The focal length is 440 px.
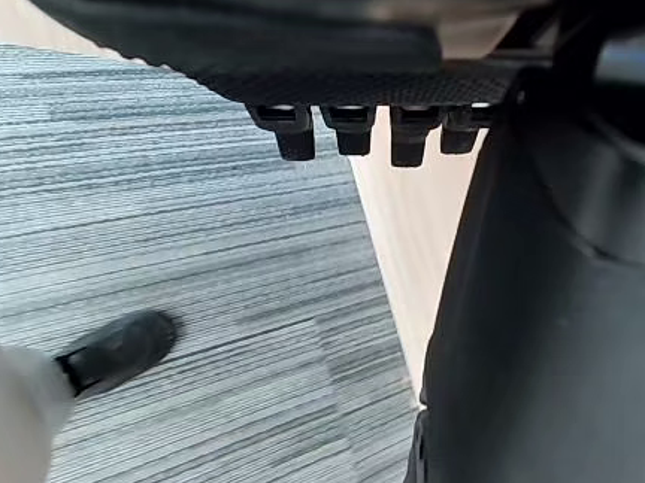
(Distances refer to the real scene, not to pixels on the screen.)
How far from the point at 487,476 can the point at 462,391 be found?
0.012m

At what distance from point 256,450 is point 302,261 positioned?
0.248 metres

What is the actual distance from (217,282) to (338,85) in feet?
1.824

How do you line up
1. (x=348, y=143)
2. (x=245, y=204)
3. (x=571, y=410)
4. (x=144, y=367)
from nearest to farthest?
1. (x=571, y=410)
2. (x=348, y=143)
3. (x=144, y=367)
4. (x=245, y=204)

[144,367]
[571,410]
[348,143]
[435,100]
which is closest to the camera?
[571,410]

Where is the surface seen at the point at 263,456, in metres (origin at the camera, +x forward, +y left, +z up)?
(0.589, 0.072, -0.273)

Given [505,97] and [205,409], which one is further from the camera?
[205,409]

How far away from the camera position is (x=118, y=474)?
0.549 metres

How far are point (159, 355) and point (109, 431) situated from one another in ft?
0.316

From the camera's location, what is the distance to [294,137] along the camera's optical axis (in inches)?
5.24

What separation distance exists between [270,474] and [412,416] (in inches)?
8.15

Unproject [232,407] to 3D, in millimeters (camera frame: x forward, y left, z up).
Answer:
(588, 111, -209)

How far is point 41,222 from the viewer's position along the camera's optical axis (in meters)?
0.561

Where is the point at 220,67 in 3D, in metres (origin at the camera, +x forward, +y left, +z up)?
(0.063, 0.014, 0.024)

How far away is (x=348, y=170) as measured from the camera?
0.681 metres

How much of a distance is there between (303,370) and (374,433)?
136 mm

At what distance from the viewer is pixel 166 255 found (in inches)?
23.32

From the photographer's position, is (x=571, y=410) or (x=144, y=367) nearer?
(x=571, y=410)

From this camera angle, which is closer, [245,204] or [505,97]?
[505,97]

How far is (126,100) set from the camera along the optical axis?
60.8cm

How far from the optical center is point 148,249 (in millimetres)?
587

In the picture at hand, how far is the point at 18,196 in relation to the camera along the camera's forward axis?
55.9cm

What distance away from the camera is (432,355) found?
71 millimetres
